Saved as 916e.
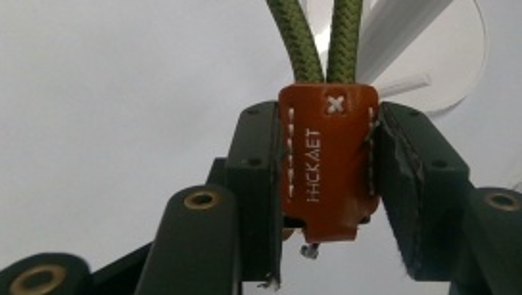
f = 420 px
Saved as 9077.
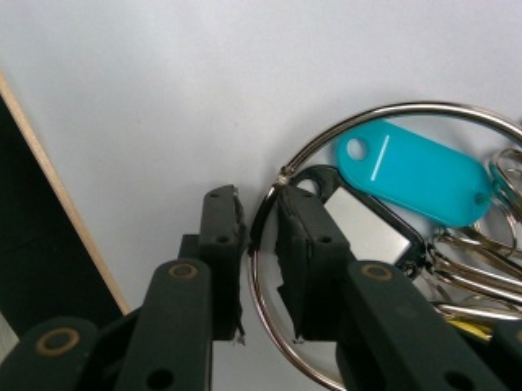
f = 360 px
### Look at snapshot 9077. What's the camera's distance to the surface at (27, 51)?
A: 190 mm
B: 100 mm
B: 100 mm

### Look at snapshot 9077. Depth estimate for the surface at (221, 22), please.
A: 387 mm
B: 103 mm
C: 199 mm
B: 103 mm

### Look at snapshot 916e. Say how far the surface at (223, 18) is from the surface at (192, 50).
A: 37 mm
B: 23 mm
A: 37 mm

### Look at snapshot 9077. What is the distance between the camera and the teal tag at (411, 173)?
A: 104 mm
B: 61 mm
A: 104 mm

